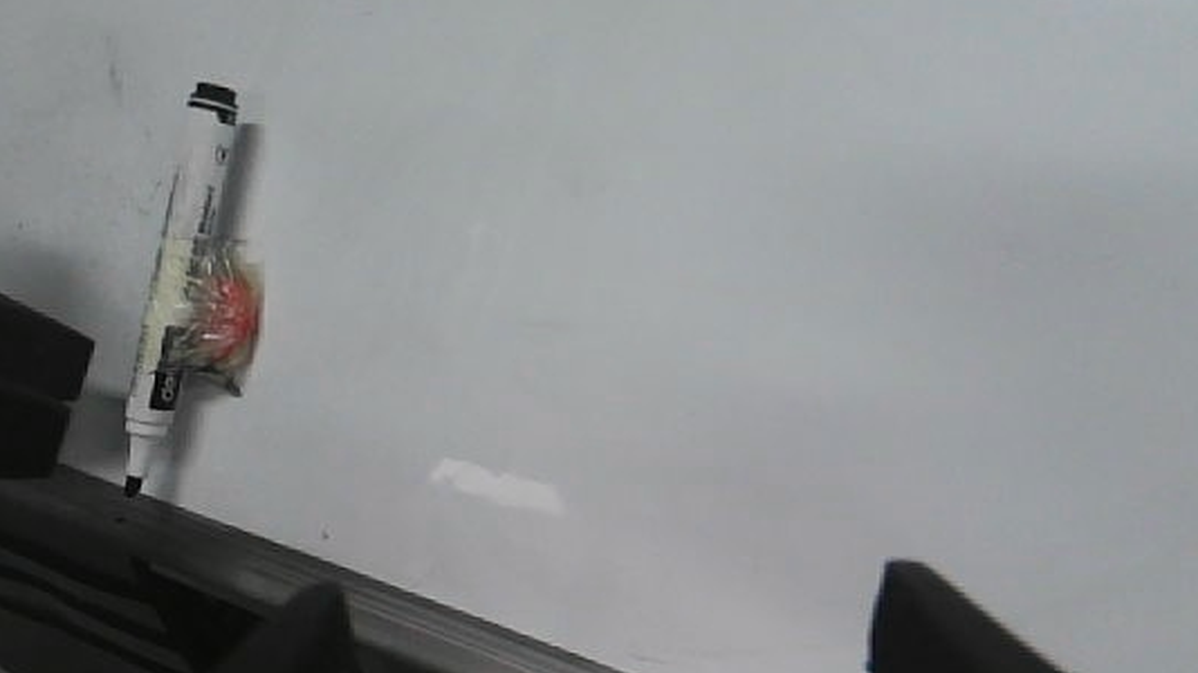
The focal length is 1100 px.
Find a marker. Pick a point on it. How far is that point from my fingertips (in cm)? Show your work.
Where the fingertips would meet: at (621, 651), depth ~ 11.7 cm
Marker: at (194, 203), depth ~ 37.8 cm
Forward = object depth - fingertip depth = 37.8 - 11.7 = 26.1 cm
Right of the fingertips ~ -14.5 cm
Down from the fingertips ~ -8.3 cm
Total distance = sqrt(forward**2 + right**2 + down**2) = sqrt(26.1**2 + (-14.5)**2 + (-8.3)**2) = 31.0 cm
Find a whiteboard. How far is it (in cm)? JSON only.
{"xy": [736, 247], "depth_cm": 29.7}
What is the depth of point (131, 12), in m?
0.42
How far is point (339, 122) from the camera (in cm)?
36.7
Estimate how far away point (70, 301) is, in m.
0.43
